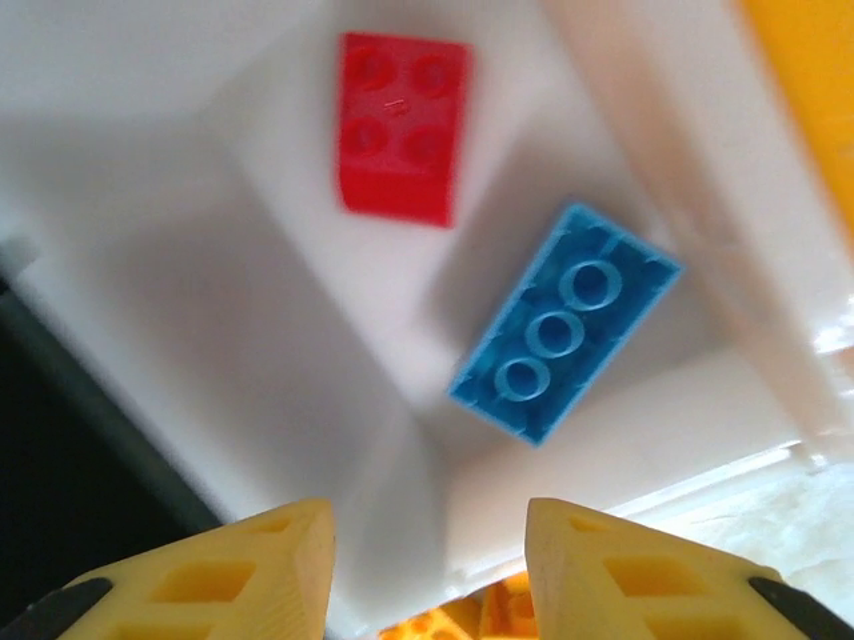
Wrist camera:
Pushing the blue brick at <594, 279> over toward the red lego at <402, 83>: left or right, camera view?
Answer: Left.
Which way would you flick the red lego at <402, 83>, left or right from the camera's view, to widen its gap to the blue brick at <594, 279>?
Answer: Left.
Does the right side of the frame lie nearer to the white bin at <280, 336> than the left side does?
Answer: No.
